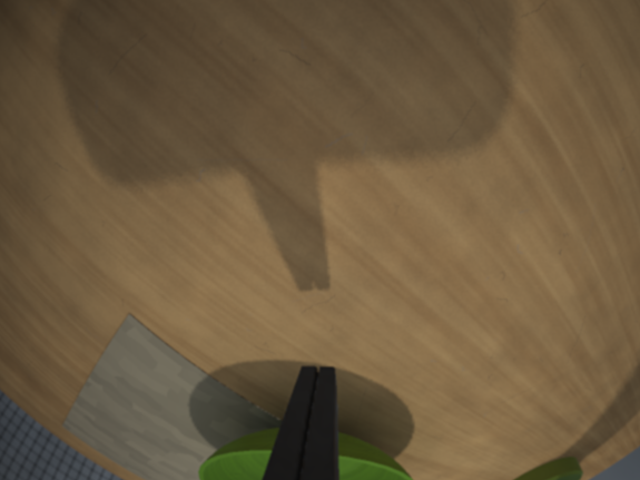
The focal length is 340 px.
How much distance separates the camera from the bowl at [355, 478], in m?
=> 0.206 metres
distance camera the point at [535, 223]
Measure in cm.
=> 11.9 centimetres
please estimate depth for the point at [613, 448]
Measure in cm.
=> 22.1 centimetres
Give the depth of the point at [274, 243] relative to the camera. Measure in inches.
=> 5.2 inches
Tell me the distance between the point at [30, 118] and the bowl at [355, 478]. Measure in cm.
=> 30.0 centimetres
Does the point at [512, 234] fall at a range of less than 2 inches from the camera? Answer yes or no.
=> no
